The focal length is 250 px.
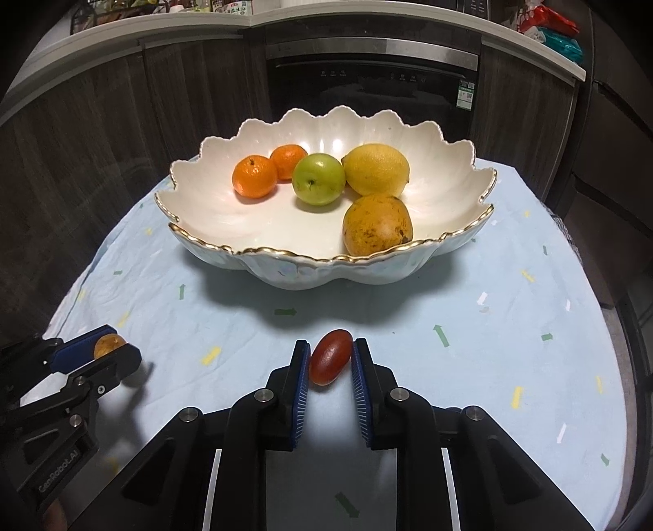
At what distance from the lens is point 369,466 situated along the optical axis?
99mm

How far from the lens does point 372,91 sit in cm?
53.6

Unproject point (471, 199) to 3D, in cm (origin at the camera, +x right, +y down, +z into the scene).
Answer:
(10.6, -6.2, 16.2)

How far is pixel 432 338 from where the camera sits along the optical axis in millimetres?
145

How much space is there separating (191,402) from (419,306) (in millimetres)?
157

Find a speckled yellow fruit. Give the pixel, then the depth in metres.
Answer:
(377, 224), 0.146 metres

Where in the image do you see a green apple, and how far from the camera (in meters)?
(318, 178), 0.198 meters

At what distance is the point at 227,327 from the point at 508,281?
0.22 metres

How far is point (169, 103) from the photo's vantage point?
0.33 meters

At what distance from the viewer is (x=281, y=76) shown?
0.54 metres

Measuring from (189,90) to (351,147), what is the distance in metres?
0.42

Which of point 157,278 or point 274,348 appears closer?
point 274,348

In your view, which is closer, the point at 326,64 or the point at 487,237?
the point at 487,237

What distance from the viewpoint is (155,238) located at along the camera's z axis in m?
0.22

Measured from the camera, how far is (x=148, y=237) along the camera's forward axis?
0.728 ft

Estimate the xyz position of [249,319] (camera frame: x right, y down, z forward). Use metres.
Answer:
(-0.053, 0.025, 0.159)

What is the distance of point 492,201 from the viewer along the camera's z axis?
0.803 feet

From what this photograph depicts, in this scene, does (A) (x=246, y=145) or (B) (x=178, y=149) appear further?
(B) (x=178, y=149)

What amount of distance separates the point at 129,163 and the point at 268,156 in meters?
0.29

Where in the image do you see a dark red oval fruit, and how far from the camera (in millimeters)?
(330, 356), 115 millimeters

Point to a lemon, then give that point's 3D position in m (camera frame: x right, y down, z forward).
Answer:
(376, 169), at (0.038, -0.093, 0.195)
